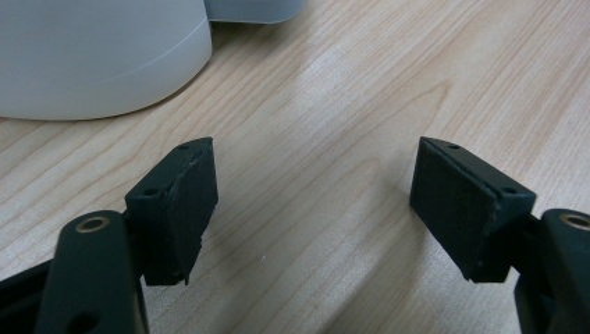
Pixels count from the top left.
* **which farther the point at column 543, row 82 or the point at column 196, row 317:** point at column 543, row 82
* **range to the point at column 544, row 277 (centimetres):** 6.1
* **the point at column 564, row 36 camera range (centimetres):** 14.2
